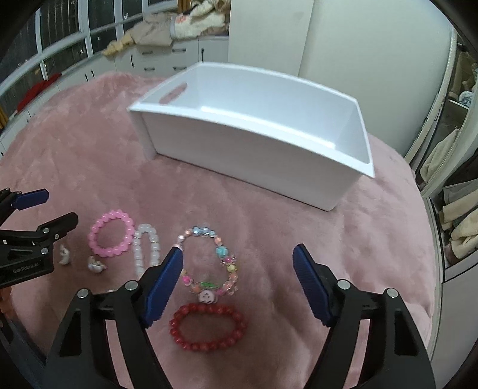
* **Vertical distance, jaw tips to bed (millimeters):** 63
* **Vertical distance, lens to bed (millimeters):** 191
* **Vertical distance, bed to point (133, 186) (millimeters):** 0
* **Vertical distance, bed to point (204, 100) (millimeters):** 21
